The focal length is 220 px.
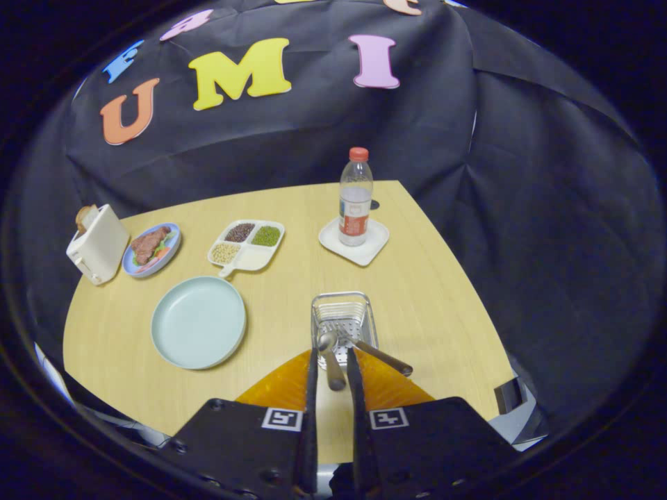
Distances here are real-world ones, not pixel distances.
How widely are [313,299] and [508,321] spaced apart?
0.87m

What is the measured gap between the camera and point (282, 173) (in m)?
0.75

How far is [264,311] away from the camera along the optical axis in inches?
14.32

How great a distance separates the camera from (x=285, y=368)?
0.11 m

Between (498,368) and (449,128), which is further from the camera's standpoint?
(449,128)

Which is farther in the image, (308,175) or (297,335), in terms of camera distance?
(308,175)

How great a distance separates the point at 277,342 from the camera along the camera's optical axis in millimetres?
320

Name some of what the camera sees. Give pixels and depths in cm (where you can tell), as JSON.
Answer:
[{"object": "metal spoon", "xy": [329, 351]}, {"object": "round pale-blue plate", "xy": [198, 321], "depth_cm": 33.3}, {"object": "silver wire cutlery holder", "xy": [342, 316]}]

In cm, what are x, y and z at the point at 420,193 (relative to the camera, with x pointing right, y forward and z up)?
(36.5, 87.2, 27.7)

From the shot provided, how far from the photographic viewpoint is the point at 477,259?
0.83 metres

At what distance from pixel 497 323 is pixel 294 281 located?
92.4 cm

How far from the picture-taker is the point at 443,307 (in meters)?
0.35

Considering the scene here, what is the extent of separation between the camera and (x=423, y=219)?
1.755 ft

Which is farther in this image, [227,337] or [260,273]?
[260,273]

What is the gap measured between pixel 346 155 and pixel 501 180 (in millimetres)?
585

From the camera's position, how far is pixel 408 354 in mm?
293

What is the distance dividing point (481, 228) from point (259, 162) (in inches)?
35.59

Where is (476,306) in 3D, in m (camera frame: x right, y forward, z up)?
(0.265, 0.342, -0.120)
